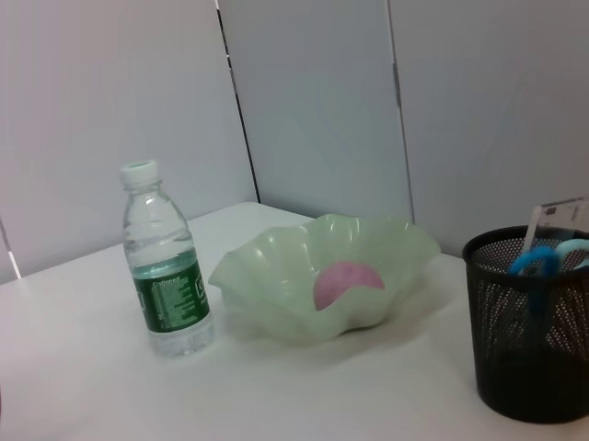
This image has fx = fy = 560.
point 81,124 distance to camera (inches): 32.6
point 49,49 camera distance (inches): 30.9
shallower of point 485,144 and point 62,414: point 62,414
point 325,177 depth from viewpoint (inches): 31.2
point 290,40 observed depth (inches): 29.8
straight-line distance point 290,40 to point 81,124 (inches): 13.1
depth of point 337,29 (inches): 26.3
